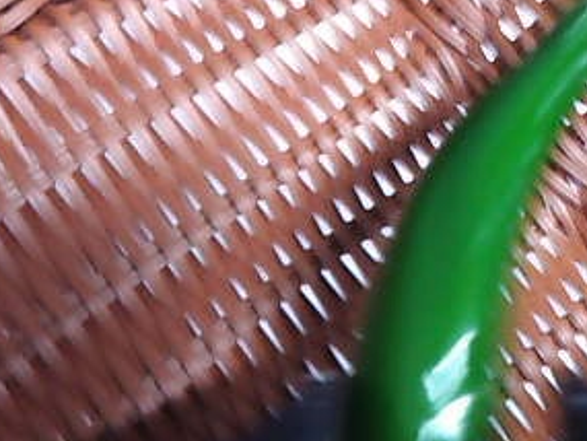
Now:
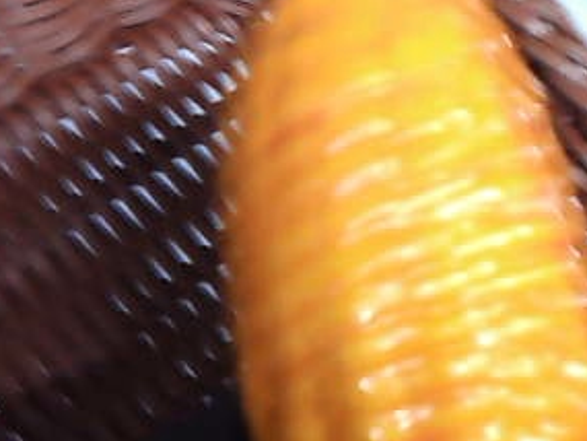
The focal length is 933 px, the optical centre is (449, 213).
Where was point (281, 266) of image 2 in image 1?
moved
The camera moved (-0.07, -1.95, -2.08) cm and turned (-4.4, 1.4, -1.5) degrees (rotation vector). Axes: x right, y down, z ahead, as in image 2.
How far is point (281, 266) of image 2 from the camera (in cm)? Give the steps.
Same point in image 1: it moved, so can't triangulate
Estimated depth ≈ 11.3 cm
